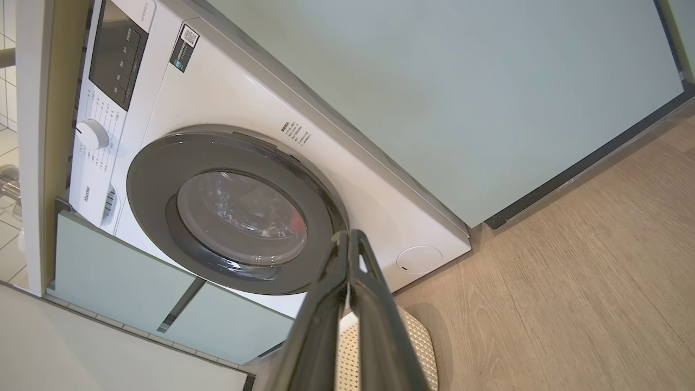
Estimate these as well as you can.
When pixel (612, 152) and pixel (580, 66) are compared by camera distance, the farther is pixel (612, 152).
When pixel (261, 79) and pixel (296, 153) are compared by camera distance, the farther is pixel (296, 153).
In this image, the depth of pixel (372, 185) is roughly fifty-two centimetres.
Seen from the camera, pixel (469, 183) lies at a depth of fifty-two centimetres.
The camera's distance to pixel (297, 144) comes out to forty-seven centimetres.
The distance of pixel (580, 66) from pixel (372, 185) is about thirty-eight centimetres.
distance from pixel (469, 183) to pixel (612, 152) is roughly thirty-one centimetres
distance from pixel (296, 153) to pixel (297, 144) is roughly three centimetres
